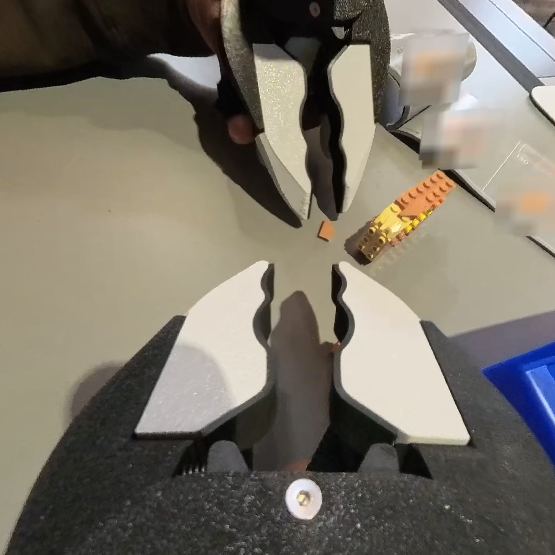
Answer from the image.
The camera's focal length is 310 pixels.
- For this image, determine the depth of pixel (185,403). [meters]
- 0.070 m
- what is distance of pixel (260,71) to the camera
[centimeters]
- 16.1 cm
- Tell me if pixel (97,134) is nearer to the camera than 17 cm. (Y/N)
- N
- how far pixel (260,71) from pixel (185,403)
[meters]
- 0.162 m
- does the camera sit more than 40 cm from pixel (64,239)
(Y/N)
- N
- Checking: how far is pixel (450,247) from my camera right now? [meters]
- 0.221 m
